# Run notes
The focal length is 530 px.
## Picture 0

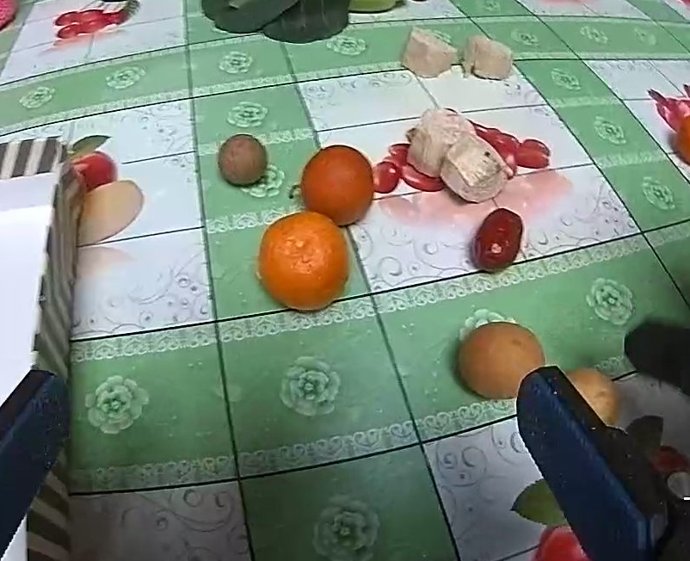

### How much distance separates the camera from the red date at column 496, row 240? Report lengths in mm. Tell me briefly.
About 198 millimetres from the camera.

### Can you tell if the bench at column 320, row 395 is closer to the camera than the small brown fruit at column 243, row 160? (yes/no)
Yes

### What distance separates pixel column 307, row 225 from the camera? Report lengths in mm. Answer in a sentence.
It's about 179 millimetres away.

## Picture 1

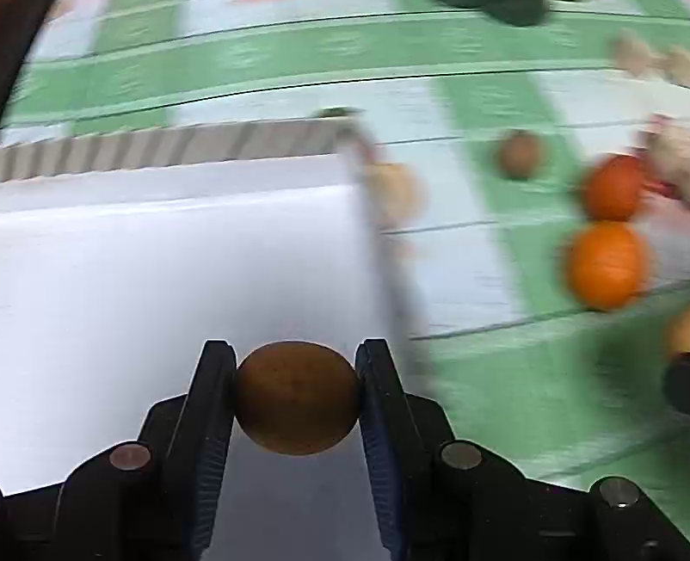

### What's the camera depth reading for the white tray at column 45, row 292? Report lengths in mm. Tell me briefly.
184 millimetres, roughly.

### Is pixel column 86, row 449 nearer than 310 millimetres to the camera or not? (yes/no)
Yes

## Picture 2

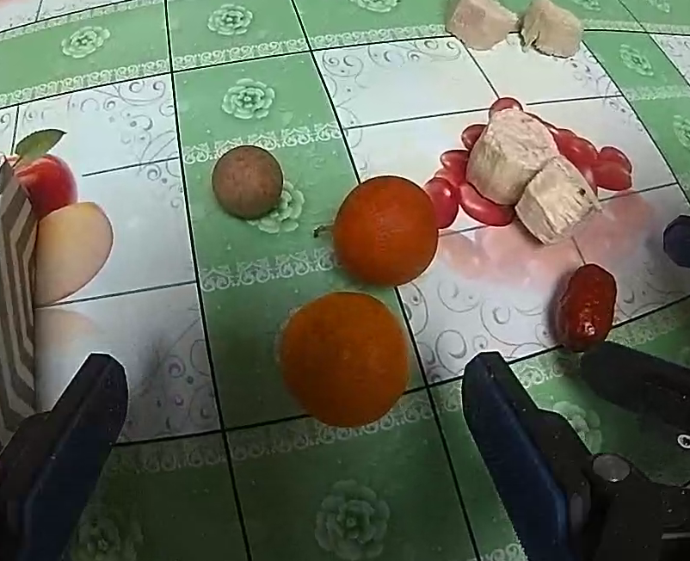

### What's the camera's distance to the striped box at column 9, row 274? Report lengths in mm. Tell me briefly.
Maybe 126 millimetres.

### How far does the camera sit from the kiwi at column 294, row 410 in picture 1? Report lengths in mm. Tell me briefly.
Close to 105 millimetres.

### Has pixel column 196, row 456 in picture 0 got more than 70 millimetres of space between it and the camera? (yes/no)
Yes

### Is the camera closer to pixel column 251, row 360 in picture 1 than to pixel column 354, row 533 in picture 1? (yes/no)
Yes

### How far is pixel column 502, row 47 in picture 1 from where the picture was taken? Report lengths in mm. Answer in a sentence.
It's about 276 millimetres away.

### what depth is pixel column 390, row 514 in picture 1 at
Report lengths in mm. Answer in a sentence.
I'd say 81 millimetres.

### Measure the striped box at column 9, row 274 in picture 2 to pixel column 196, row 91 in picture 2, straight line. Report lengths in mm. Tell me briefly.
Straight line: 103 millimetres.

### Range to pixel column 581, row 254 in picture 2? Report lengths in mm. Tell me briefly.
172 millimetres, roughly.

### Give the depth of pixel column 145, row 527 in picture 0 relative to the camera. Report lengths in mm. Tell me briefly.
About 143 millimetres.

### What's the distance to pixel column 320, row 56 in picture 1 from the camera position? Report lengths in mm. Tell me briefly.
269 millimetres from the camera.

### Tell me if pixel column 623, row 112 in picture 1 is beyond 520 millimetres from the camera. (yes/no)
No

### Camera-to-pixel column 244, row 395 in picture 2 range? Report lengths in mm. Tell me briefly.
Around 144 millimetres.

